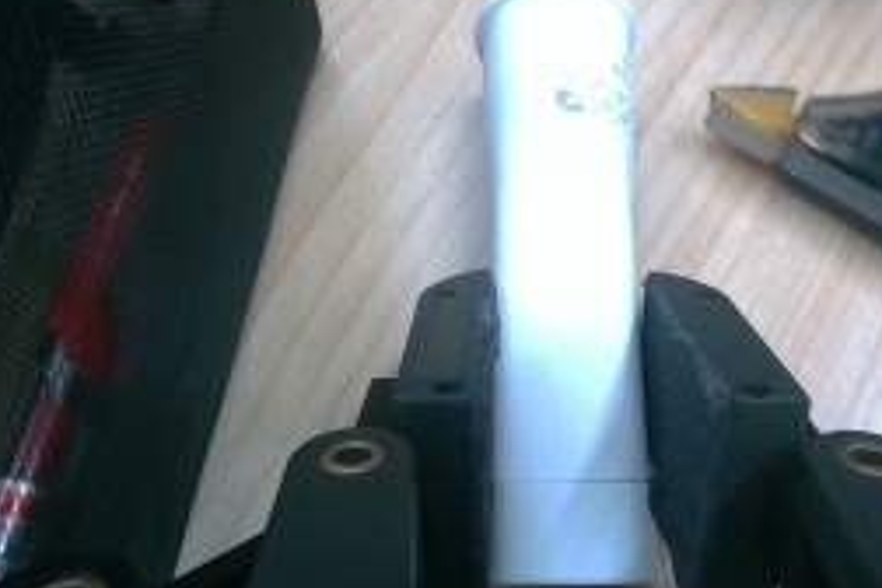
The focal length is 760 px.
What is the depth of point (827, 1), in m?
0.141
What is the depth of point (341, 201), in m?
0.135
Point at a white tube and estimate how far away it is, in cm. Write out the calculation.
Position in the image: (554, 26)
Endpoints: (497, 281), (634, 277)
Apparent span = √((634 − 497)² + (281 − 277)²) = 137 px
Physical span ≈ 1.7 cm
Depth = focal length × physical span ÷ apparent span = 760 × 1.7 ÷ 137 = 9.4 cm
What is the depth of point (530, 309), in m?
0.094
